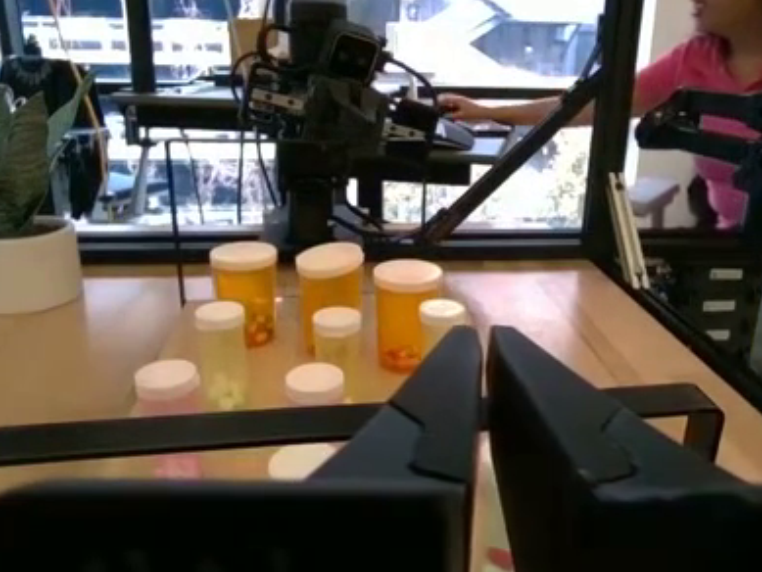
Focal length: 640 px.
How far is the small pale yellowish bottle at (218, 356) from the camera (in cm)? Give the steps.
Actual span ≈ 2.6 cm
Edge pixels: (198, 357), (245, 355)
Span in the image = √((245 - 198)² + (357 - 355)²) = 47 px
Depth = focal length × actual span / span in the image = 640 × 2.6 / 47 = 35.4 cm
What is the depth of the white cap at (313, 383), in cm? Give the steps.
Actual span ≈ 2.5 cm
Edge pixels: (286, 383), (343, 383)
Span in the image = 343 - 286 = 57 px
Depth = focal length × actual span / span in the image = 640 × 2.5 / 57 = 28.1 cm
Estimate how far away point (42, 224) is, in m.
0.634
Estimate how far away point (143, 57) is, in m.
1.232
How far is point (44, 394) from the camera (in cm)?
45.7
